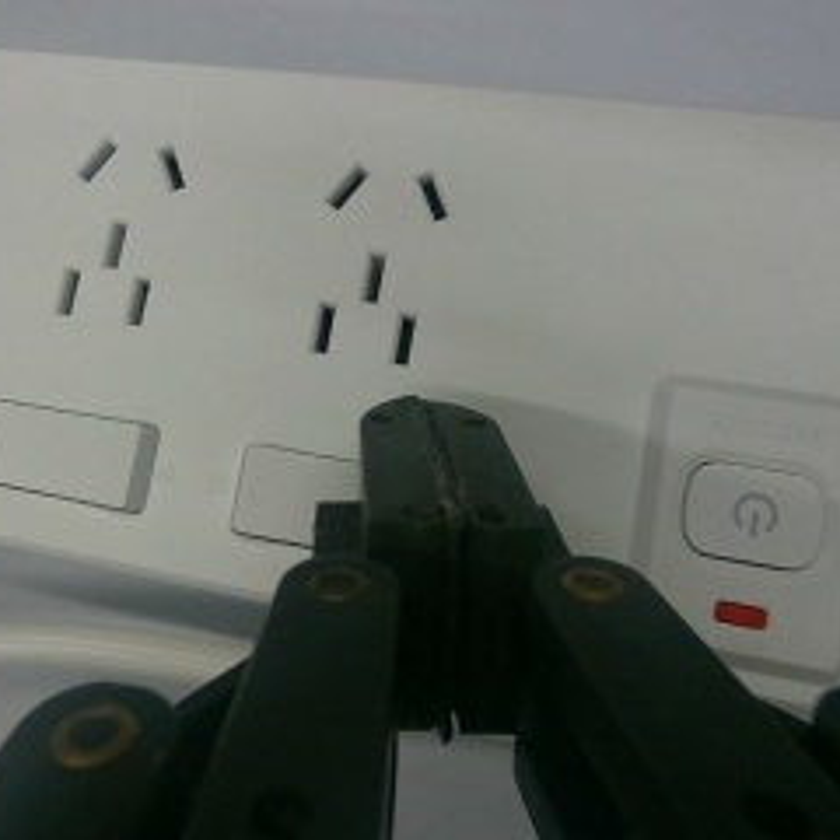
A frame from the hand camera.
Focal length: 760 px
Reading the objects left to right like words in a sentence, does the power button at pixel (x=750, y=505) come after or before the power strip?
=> after
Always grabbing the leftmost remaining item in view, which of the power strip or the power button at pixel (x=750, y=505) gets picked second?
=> the power button
